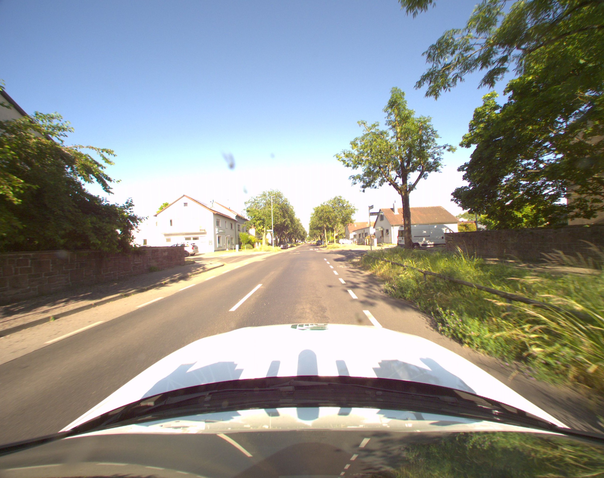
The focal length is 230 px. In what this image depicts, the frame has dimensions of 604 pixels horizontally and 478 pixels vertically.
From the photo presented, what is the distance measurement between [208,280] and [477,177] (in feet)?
46.0

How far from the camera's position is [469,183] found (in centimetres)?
1152

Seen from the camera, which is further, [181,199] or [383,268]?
[181,199]

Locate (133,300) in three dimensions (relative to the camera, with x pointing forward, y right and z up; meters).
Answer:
(6.78, -5.19, -1.84)

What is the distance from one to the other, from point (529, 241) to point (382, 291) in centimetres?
857

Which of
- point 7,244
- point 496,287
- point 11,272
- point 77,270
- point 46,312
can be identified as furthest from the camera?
point 77,270

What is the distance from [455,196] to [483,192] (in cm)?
205

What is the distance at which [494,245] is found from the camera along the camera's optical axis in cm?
1174

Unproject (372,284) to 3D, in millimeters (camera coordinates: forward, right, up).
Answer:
(7449, 2167, -1523)

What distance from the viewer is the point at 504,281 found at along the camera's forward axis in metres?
4.39

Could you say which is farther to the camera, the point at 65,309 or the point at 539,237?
the point at 539,237

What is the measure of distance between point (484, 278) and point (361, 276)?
14.0 ft

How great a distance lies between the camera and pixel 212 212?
35.1m

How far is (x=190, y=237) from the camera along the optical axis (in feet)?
115

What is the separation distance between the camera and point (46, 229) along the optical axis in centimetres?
713

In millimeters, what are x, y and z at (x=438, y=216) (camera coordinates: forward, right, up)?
(35140, 20622, 3270)

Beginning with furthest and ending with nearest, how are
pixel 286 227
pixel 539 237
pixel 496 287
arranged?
1. pixel 286 227
2. pixel 539 237
3. pixel 496 287

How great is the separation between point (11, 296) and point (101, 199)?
417 cm

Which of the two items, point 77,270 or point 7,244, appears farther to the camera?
point 77,270

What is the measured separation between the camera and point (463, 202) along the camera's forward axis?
41.4ft

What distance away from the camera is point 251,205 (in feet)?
150

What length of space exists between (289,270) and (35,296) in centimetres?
855

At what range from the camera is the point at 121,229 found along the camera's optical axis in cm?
811
